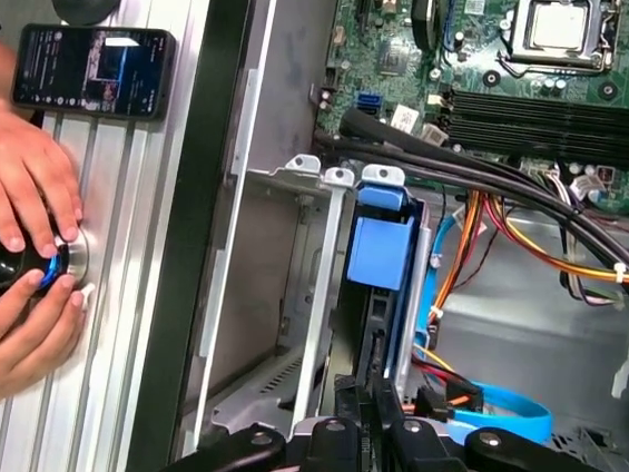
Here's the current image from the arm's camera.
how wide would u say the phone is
77 millimeters

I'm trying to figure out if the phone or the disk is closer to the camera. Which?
The disk

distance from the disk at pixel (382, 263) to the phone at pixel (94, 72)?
348 millimeters

